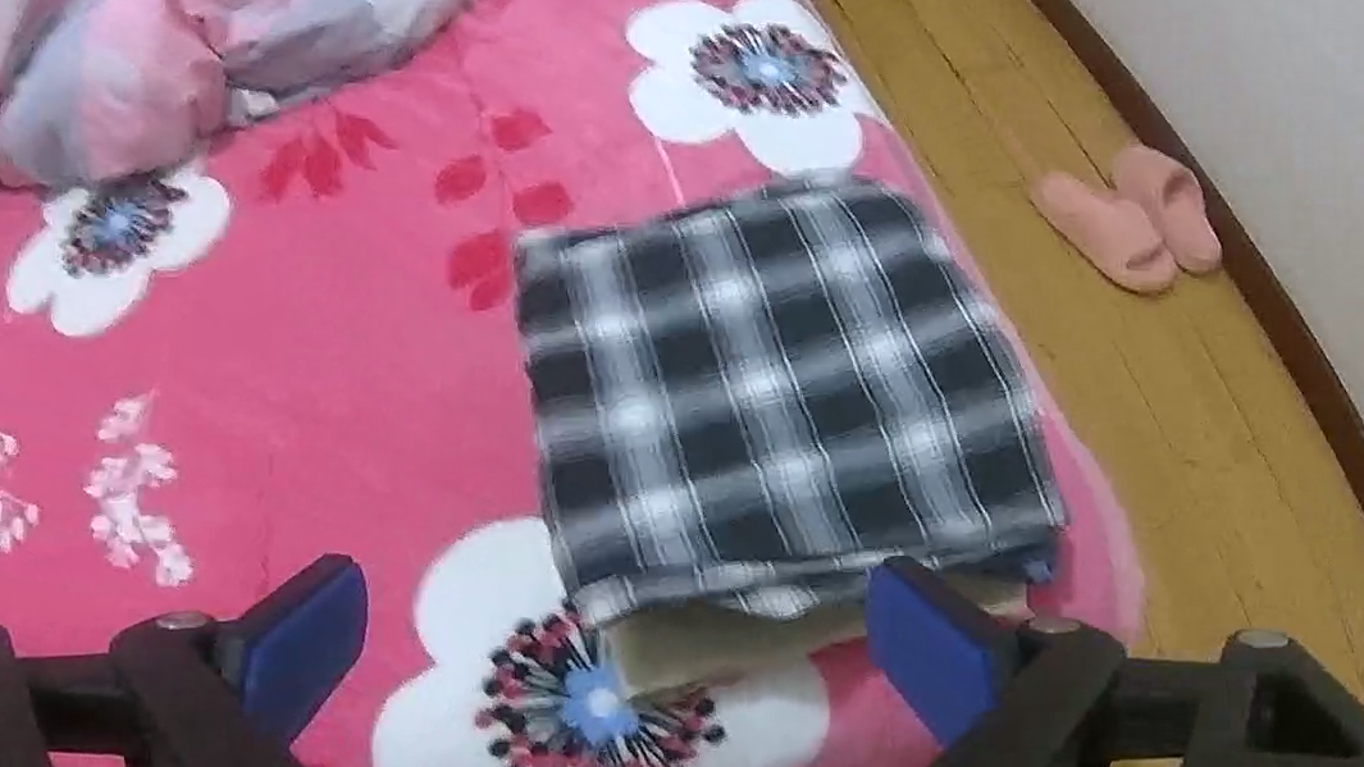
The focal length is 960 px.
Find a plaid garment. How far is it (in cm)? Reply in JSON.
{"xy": [778, 397], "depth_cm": 46.0}
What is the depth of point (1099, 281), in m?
1.19
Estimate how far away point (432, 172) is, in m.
0.76
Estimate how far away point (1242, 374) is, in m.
1.07
